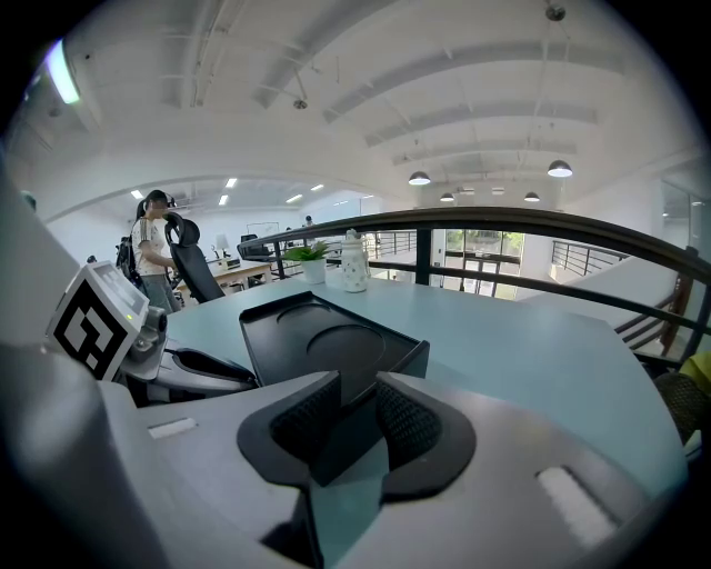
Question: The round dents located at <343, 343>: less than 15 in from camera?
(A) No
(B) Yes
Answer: B

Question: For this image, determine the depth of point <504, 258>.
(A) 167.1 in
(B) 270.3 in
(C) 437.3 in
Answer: A

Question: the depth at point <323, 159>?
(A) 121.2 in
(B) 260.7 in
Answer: A

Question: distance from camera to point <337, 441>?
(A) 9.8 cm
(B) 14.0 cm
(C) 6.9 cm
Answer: A

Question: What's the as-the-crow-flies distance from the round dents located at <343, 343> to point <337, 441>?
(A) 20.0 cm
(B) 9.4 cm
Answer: B

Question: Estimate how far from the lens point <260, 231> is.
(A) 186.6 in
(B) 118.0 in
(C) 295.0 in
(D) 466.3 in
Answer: A

